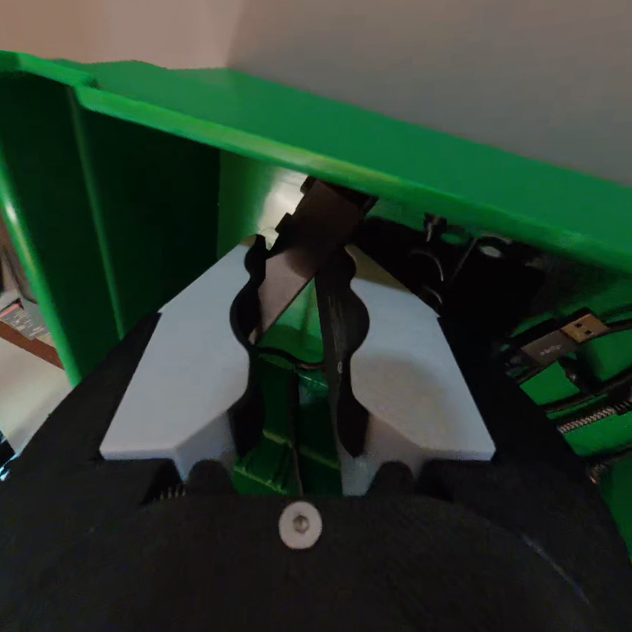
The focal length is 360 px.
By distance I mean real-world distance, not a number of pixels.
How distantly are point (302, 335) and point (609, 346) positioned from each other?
0.534 ft

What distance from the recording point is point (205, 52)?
0.488 ft

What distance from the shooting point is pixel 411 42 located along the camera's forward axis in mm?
125

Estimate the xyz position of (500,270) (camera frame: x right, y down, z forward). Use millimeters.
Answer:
(81, -21, 160)

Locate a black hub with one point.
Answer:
(335, 318)

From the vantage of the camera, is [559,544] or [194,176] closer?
[559,544]

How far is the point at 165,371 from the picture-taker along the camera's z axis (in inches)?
3.12

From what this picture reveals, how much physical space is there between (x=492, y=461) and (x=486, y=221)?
0.136 feet

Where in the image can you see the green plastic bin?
(342, 123)

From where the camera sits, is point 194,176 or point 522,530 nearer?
point 522,530

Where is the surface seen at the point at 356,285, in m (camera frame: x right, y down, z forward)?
(0.012, -0.010, 0.106)

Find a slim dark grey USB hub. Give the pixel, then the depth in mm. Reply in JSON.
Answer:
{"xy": [312, 236], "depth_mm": 124}

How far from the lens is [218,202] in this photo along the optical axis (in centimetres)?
19.9

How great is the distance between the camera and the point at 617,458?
0.212 m

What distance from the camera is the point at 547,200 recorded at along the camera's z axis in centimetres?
7.5

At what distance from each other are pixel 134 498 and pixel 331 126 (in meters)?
0.090

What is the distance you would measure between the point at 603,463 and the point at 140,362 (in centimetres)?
25.4

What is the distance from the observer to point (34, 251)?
112mm

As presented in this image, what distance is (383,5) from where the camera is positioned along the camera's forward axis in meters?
0.120
